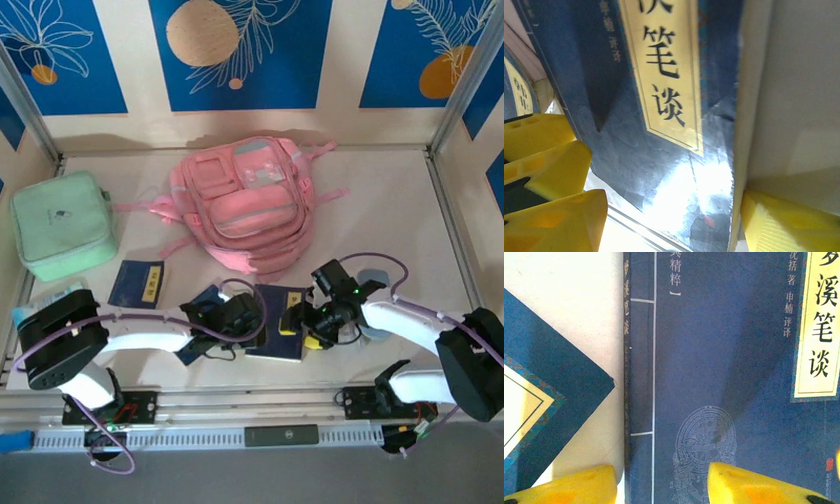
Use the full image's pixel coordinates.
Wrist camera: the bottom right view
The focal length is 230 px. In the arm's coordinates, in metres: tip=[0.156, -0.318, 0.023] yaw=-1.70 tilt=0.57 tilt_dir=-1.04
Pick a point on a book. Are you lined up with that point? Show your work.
Book: pixel (719, 367)
Where the gripper would land: (660, 473)
Gap right in the image ≈ 0.030 m
Gap up in the image ≈ 0.043 m
Image right, in the arm's axes = (cos(yaw), sin(yaw)) = (cos(-1.70), sin(-1.70)) = (-0.129, -0.992)
Image up, in the arm's axes = (-sin(yaw), cos(yaw)) = (0.992, -0.129)
Move = gap right × image right + gap up × image up = 0.030 × (-0.129, -0.992) + 0.043 × (0.992, -0.129) = (0.039, -0.035) m
New position = tip + move = (0.156, -0.318) + (0.039, -0.035) = (0.195, -0.353) m
Distance to move = √(0.039² + (-0.035)²) = 0.052 m
Lined up (within 0.02 m)? 0.052 ≥ 0.02, so no
